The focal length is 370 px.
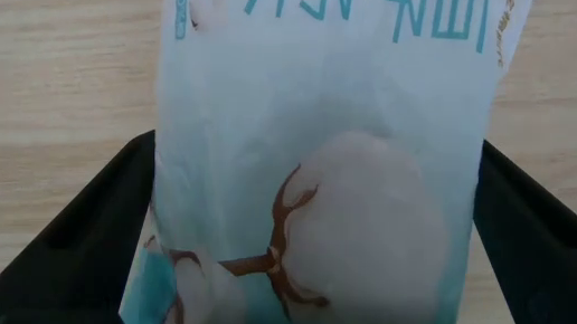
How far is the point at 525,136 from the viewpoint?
0.509 feet

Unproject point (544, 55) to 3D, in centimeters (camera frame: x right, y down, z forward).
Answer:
(10.6, -4.5, 15.3)

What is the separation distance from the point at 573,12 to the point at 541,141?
0.055 m

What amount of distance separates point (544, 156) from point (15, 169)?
9.06 inches

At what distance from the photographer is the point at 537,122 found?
0.508 feet

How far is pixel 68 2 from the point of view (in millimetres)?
155

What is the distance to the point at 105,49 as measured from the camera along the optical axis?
0.512ft

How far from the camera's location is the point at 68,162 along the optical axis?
0.159m

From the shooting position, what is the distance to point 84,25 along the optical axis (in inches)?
6.11

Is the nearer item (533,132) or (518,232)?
(518,232)

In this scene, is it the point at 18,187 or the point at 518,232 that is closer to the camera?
the point at 518,232

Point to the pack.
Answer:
(314, 99)

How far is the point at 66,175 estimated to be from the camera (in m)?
0.160

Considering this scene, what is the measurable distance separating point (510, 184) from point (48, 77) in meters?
0.179

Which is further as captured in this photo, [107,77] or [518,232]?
[107,77]

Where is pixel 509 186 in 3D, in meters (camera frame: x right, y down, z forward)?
(0.056, 0.006, 0.094)

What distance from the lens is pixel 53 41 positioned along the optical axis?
156 mm
